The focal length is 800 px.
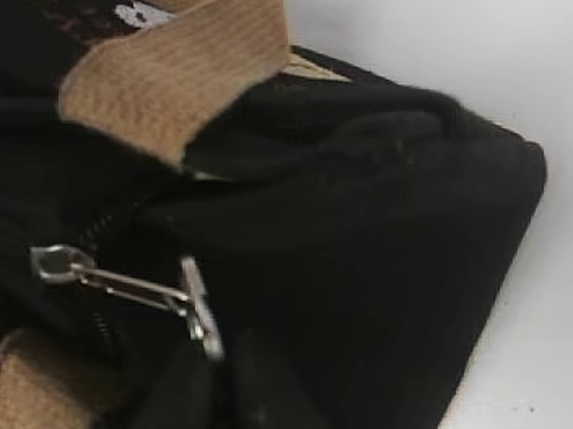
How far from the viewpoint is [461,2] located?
0.995 feet

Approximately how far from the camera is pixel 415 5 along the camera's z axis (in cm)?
30.7

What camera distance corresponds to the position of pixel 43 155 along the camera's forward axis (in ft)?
0.477

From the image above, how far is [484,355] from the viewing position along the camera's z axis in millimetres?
297

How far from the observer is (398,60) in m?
0.308

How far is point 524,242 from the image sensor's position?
295 mm

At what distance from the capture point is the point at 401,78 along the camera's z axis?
307 millimetres

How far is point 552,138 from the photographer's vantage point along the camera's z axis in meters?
0.295

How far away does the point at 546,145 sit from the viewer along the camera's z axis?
0.295m
